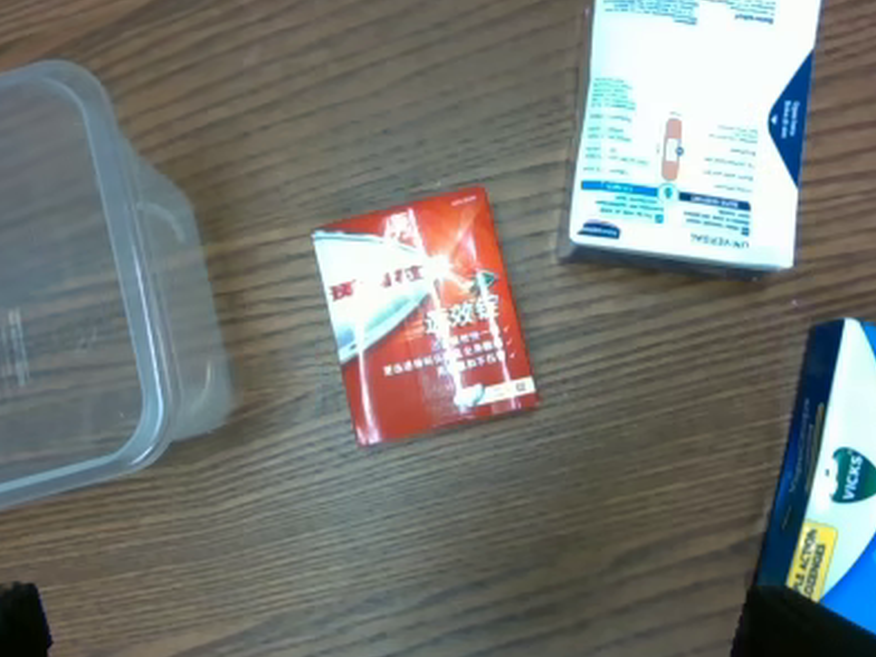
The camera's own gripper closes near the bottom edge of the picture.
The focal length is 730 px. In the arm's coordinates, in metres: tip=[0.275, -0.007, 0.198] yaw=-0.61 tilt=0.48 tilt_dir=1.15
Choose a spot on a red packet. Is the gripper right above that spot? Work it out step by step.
Red packet: at (434, 360)
Going straight down, the gripper lands at: (433, 464)
Gap right in the picture ≈ 0.002 m
Gap up in the picture ≈ 0.041 m
Picture right, in the arm's axes = (cos(yaw), sin(yaw)) = (cos(-0.61), sin(-0.61)) = (0.820, -0.573)
Picture up, in the arm's axes = (-sin(yaw), cos(yaw)) = (0.573, 0.820)
Move = gap right * picture right + gap up * picture up = 0.002 * (0.820, -0.573) + 0.041 * (0.573, 0.820) = (0.025, 0.032) m
Goal = tip + move = (0.275, -0.007) + (0.025, 0.032) = (0.300, 0.025) m
Length of the move = sqrt(0.025^2 + 0.032^2) = 0.041 m
Lined up (within 0.02 m)? 0.041 >= 0.02, so no
